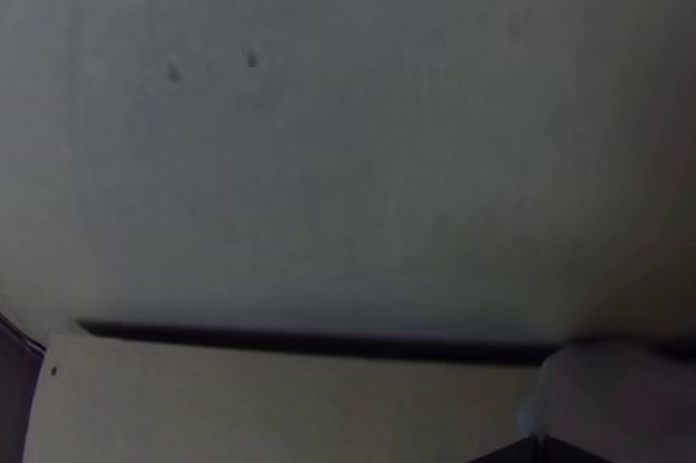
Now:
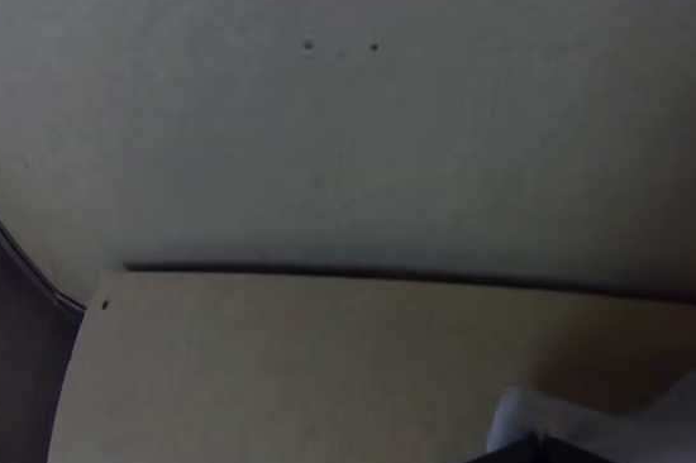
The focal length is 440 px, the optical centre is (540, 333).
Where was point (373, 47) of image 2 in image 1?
[250, 56]
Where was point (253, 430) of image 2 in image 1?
out of view
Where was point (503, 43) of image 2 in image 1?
[434, 24]
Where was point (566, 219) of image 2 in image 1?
[560, 274]
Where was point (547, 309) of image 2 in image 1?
[538, 390]
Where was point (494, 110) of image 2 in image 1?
[436, 131]
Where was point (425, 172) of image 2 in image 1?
[358, 222]
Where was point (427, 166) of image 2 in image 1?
[357, 214]
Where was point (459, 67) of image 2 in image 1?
[374, 69]
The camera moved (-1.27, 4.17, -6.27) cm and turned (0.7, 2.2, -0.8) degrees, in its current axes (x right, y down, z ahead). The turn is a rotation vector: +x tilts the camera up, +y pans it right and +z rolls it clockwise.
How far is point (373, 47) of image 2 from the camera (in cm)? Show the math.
Same point in image 1: (250, 56)
Lens distortion: too large to triangulate
Depth by eye ≈ 14.2 cm
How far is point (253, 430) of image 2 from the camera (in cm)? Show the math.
Same point in image 1: out of view, so can't triangulate
Depth by eye ≈ 19.0 cm
